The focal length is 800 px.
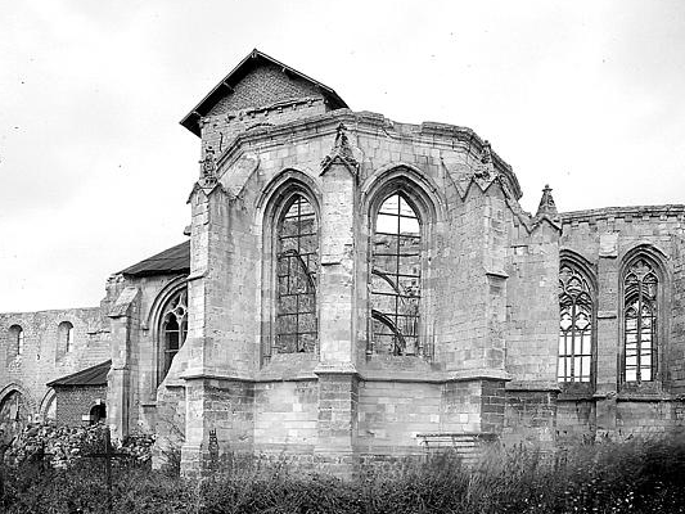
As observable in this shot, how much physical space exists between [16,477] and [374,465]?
19.0 feet

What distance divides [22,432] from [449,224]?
45.4 ft

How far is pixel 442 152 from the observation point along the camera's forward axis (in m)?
15.4

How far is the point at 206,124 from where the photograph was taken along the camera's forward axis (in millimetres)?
27483

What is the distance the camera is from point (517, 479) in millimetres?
11040

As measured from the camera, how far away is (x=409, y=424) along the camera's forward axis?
14.3m

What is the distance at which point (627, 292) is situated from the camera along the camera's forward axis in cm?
2527

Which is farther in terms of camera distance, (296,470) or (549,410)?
(549,410)

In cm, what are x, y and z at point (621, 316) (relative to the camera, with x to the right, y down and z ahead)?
(854, 183, 2433)

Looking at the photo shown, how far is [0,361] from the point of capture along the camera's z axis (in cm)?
3458

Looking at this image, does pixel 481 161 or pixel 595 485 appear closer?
pixel 595 485

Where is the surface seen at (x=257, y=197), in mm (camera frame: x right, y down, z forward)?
(-1637, -1155, 15503)

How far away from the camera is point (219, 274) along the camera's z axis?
14.9 meters

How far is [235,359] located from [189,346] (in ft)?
3.24

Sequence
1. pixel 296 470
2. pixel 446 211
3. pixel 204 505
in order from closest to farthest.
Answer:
1. pixel 204 505
2. pixel 296 470
3. pixel 446 211

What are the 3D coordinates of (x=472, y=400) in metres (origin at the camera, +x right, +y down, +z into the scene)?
(2.30, 2.54, 14.11)

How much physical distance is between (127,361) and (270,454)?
940 cm

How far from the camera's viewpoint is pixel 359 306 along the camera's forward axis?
1439 cm

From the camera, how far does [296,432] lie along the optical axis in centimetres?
1443

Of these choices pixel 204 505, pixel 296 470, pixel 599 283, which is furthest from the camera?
pixel 599 283

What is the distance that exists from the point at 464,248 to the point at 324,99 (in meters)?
11.9

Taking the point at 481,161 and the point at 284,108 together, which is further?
the point at 284,108

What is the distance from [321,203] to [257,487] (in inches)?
224
